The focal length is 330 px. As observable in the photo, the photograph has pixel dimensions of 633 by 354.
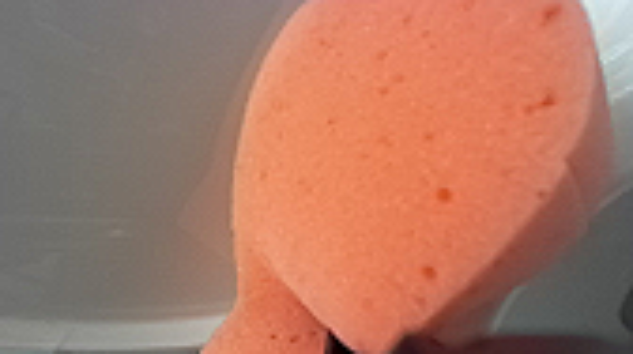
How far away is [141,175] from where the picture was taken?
0.557 feet

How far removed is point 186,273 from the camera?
203 mm

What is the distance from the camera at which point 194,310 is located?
0.710 feet

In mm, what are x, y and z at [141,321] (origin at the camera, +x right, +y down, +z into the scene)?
(-104, 89, 206)

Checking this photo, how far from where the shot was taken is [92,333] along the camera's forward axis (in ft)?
0.635

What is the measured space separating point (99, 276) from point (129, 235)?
3.4 cm

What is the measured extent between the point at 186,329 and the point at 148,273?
0.045 m

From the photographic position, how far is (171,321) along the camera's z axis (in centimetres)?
21.1

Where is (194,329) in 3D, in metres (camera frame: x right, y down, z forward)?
(-0.073, 0.097, 0.212)

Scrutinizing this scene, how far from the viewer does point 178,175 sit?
0.573 ft

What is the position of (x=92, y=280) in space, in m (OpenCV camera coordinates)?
(-0.125, 0.059, 0.191)

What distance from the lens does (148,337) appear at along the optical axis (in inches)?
7.94

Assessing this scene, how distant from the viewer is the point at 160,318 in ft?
0.690

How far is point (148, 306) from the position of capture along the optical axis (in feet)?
0.685

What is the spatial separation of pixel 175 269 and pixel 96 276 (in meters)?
0.043
